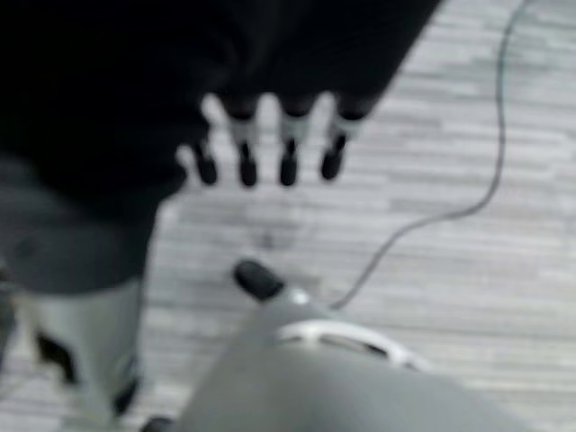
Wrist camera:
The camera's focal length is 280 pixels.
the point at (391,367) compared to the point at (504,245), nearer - The point at (391,367).
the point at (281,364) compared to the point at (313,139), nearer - The point at (281,364).
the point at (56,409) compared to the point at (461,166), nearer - The point at (56,409).
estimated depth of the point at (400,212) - 24.4 inches.
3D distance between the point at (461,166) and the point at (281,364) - 27.1 inches.
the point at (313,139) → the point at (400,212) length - 10.3 inches.
